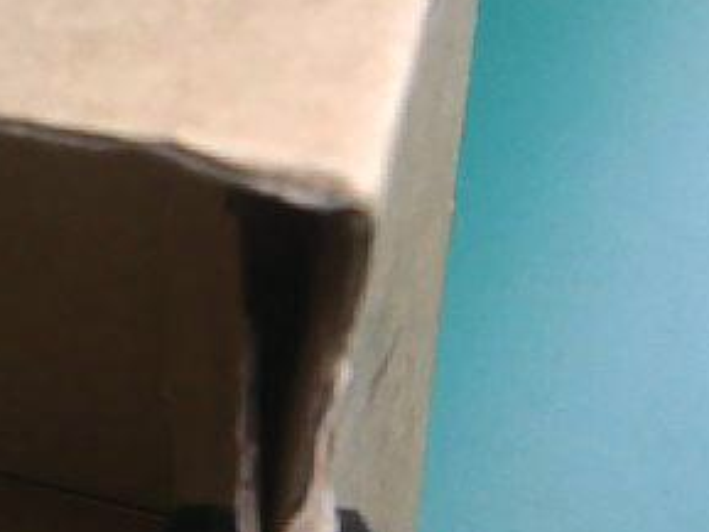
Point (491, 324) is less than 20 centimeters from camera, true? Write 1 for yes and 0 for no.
0
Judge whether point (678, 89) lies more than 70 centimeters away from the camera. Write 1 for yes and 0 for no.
0
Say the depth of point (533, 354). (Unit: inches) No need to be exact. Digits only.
13
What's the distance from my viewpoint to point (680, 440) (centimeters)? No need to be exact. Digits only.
32
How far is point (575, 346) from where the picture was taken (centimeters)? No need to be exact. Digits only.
33
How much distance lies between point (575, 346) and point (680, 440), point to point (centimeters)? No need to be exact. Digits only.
4
